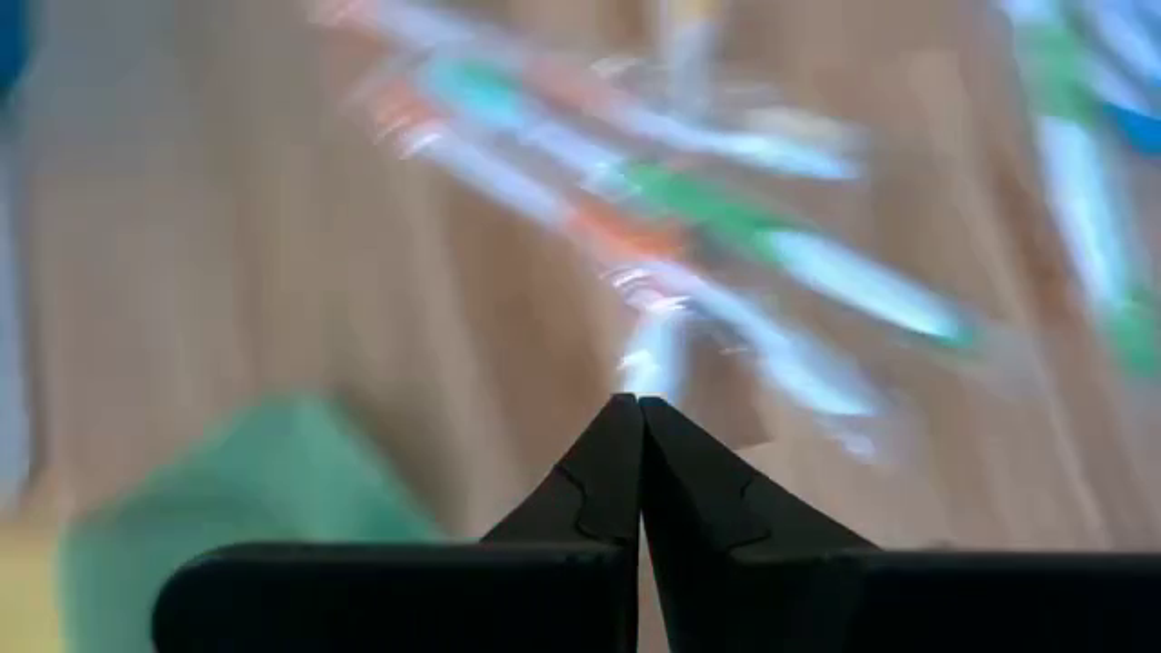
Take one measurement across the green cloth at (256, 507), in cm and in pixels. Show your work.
Physical span ≈ 9.7 cm
Edges: (61, 584), (382, 458)
Apparent span = √((382 - 61)² + (584 - 458)²) = 345 px
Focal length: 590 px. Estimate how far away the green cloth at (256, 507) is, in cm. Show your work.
Distance = focal length · physical span / apparent span = 590 · 9.7 / 345 = 16.6 cm
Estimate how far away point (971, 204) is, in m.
0.185
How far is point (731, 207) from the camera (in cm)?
18.4
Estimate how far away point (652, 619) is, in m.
0.171
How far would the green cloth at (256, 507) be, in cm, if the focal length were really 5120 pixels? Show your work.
Distance = focal length · physical span / apparent span = 5120 · 9.7 / 345 = 144.0 cm
